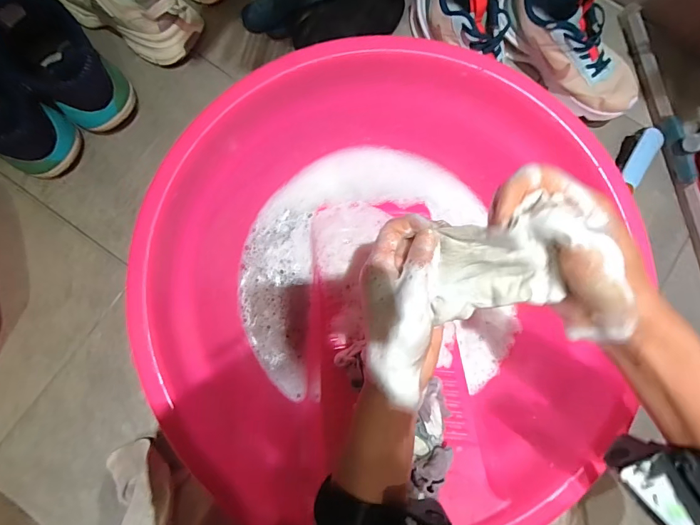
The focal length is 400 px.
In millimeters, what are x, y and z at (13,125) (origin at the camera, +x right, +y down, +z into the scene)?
(-398, -162, 446)

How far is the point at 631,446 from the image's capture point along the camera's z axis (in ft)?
0.927

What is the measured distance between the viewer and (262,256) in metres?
0.513

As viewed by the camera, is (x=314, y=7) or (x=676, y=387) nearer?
(x=676, y=387)

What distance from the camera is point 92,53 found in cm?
47.1

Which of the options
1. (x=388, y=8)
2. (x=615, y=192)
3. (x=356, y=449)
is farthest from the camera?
(x=388, y=8)

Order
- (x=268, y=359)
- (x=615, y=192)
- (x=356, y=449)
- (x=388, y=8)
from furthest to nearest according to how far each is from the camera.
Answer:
(x=388, y=8)
(x=268, y=359)
(x=615, y=192)
(x=356, y=449)

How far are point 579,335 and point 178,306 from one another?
35.9 cm

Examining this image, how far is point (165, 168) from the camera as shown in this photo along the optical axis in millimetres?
383

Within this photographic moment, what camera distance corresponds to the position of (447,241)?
30.0 cm

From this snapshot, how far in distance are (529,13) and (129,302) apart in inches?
23.74

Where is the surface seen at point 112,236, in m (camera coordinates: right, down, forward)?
(-0.326, -0.036, 0.528)

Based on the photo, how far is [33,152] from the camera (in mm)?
479

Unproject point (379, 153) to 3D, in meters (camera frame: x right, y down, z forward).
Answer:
(0.039, -0.147, 0.527)

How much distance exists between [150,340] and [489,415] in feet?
1.223

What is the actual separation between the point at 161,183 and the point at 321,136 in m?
0.208

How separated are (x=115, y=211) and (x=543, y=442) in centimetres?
58.5

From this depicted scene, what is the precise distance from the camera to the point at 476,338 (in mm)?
516

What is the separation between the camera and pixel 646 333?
261 millimetres

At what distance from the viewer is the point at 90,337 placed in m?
0.514

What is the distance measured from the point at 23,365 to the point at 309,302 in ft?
1.228

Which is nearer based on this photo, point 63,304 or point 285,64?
point 285,64
